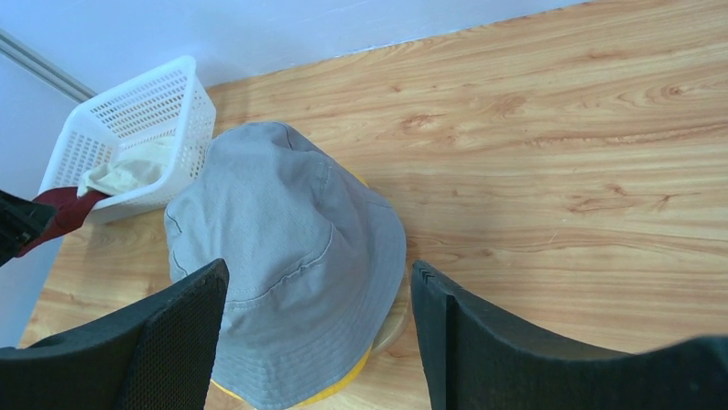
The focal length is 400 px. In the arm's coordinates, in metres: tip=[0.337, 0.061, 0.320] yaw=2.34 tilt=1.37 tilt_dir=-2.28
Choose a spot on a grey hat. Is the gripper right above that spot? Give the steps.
Grey hat: at (276, 211)
Going straight down, the gripper lands at: (458, 364)
Offset right in the image: about -0.066 m
Offset up in the image: about 0.071 m
Image right, in the arm's axes = (cos(yaw), sin(yaw)) = (cos(2.34), sin(2.34)) = (-0.696, 0.718)
Image up, in the arm's axes = (-sin(yaw), cos(yaw)) = (-0.718, -0.696)
Move = offset right * image right + offset up * image up = -0.066 * (-0.696, 0.718) + 0.071 * (-0.718, -0.696) = (-0.005, -0.097) m
Target = tip + move = (0.337, 0.061) + (-0.005, -0.097) = (0.332, -0.036) m
Distance to move = sqrt((-0.005)^2 + (-0.097)^2) = 0.097 m
Lined up (within 0.02 m)? 0.097 >= 0.02, so no
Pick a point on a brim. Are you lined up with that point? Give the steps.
Brim: at (316, 364)
Going straight down, the gripper lands at: (458, 364)
Offset right in the image: about -0.092 m
Offset up in the image: about -0.009 m
Image right, in the arm's axes = (cos(yaw), sin(yaw)) = (cos(2.34), sin(2.34)) = (-0.696, 0.718)
Image up, in the arm's axes = (-sin(yaw), cos(yaw)) = (-0.718, -0.696)
Move = offset right * image right + offset up * image up = -0.092 * (-0.696, 0.718) + (-0.009) * (-0.718, -0.696) = (0.070, -0.060) m
Target = tip + move = (0.337, 0.061) + (0.070, -0.060) = (0.407, 0.001) m
Distance to move = sqrt(0.070^2 + (-0.060)^2) = 0.092 m
Lined up (within 0.02 m)? 0.092 >= 0.02, so no
